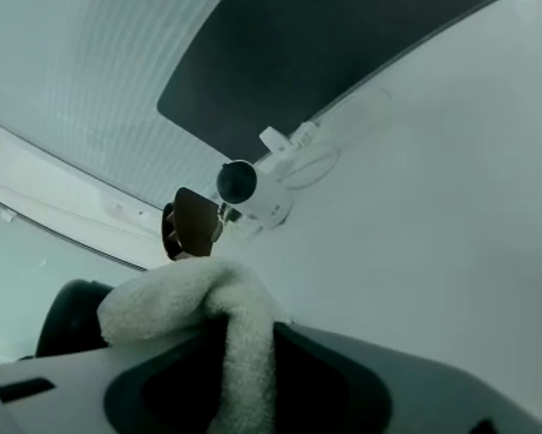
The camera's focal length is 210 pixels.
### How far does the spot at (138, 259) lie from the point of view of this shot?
Approximately 141.3 centimeters

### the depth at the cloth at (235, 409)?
Approximately 7.3 centimeters

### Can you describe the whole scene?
A fluffy whitish cloth is bunched at the gripper in the lower part of the view. Beyond it are a brown object, a white cylindrical item with a dark round end, and a white plug-like piece with a cable. A large dark panel with a rounded corner and a pale ribbed surface fill the upper part of the view.

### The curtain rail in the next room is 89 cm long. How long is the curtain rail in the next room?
The curtain rail is 89 cm long.

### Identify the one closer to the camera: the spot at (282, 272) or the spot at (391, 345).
The spot at (391, 345)

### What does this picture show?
A gripper's wrist camera looks over a pale surface, with a fluffy whitish cloth at the jaws and a few small items beyond it.

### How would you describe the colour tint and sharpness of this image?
Greenish tint, somewhat soft

